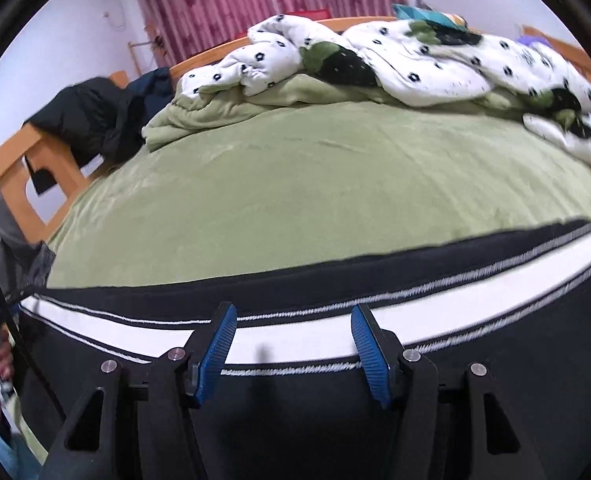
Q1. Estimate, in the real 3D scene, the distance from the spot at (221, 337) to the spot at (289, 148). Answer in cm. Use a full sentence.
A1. The segment joining the spot at (221, 337) and the spot at (289, 148) has a length of 35.8 centimeters.

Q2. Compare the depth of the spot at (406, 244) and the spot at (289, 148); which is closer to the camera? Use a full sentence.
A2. Looking at the spot at (406, 244) and the spot at (289, 148), the camera sits closer to the spot at (406, 244).

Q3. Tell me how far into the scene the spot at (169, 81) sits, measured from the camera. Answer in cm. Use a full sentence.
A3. The camera is separated from the spot at (169, 81) by 74.2 centimeters.

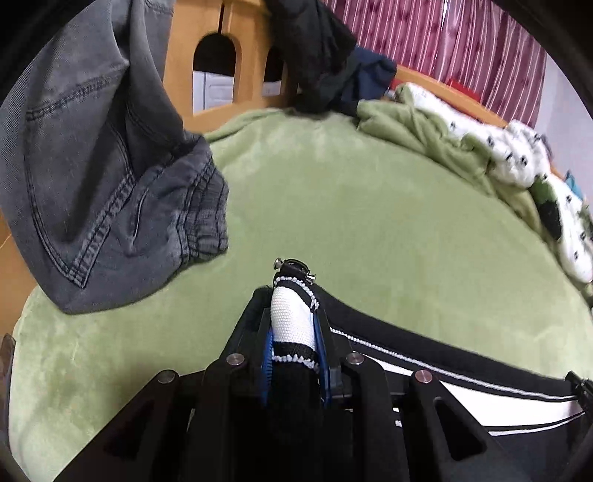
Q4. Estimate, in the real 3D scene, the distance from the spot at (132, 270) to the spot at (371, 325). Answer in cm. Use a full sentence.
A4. The segment joining the spot at (132, 270) and the spot at (371, 325) has a length of 19.2 centimeters.

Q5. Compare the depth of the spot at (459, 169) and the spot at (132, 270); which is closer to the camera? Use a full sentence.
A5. Looking at the spot at (459, 169) and the spot at (132, 270), the camera sits closer to the spot at (132, 270).

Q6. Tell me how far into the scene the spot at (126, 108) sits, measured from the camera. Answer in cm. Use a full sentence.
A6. The camera is separated from the spot at (126, 108) by 14.4 centimeters.

